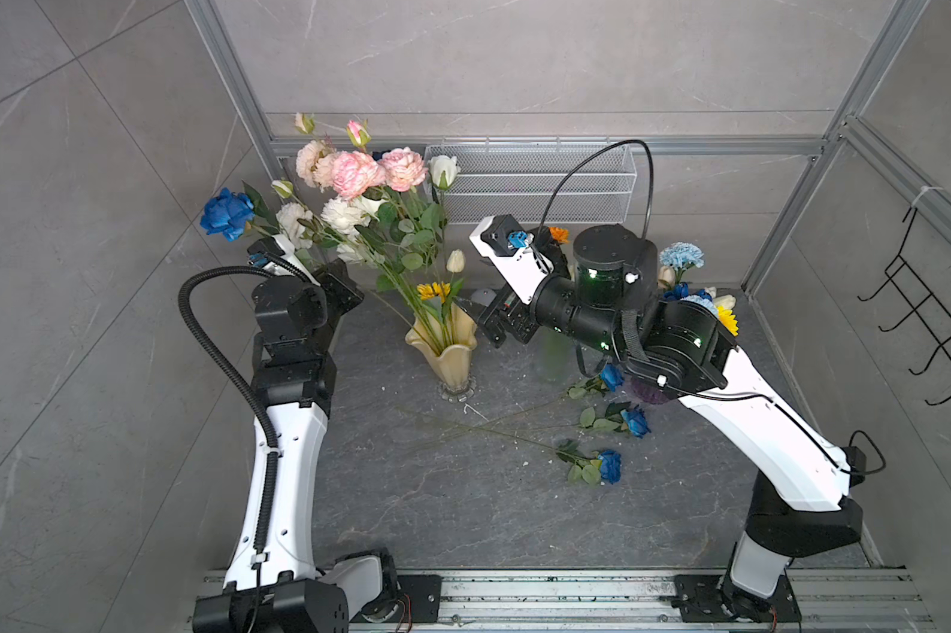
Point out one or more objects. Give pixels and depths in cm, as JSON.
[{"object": "blue rose", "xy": [603, 465], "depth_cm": 86.3}]
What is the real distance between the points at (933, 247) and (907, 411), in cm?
29.1
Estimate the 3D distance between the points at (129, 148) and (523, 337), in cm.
64.4
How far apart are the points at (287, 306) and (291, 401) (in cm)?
10.8
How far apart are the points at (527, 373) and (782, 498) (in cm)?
66.1
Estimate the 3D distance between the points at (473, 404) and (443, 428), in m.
0.085
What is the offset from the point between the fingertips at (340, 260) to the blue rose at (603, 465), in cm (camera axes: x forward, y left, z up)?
16.1, -45.4, -38.3
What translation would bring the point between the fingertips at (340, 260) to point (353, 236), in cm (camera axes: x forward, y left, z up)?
5.3, 0.0, 4.9
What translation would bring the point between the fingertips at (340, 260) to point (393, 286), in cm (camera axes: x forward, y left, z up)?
10.2, -5.5, -3.2
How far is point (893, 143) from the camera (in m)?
0.803
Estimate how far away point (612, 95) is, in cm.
86.6
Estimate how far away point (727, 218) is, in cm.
111.2
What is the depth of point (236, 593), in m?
0.379
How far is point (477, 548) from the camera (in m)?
0.809
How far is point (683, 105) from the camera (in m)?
0.883
